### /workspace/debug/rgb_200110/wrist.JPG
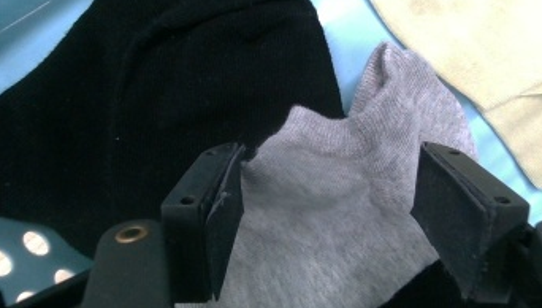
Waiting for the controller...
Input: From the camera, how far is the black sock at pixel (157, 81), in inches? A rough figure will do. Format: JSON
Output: {"answer_in": 5}
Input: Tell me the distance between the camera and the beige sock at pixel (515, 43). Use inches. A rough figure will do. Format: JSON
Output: {"answer_in": 5}
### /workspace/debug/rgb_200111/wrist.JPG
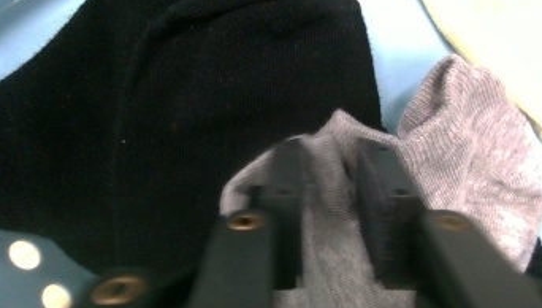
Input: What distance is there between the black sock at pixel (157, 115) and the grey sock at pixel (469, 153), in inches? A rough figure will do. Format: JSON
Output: {"answer_in": 3}
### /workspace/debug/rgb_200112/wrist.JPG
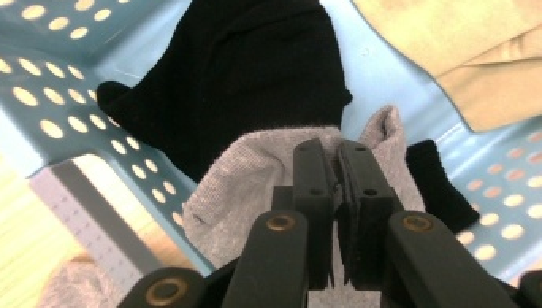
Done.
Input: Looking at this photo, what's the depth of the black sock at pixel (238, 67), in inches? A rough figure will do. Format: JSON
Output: {"answer_in": 7}
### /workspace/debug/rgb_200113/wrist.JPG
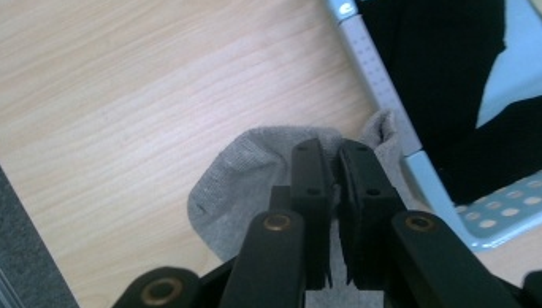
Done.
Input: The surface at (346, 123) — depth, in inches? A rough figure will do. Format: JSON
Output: {"answer_in": 10}
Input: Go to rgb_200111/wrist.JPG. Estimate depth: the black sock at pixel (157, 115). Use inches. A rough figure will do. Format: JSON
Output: {"answer_in": 4}
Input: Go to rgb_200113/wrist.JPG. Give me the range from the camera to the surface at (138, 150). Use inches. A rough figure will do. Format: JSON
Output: {"answer_in": 11}
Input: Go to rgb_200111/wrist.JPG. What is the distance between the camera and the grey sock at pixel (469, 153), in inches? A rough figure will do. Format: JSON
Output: {"answer_in": 4}
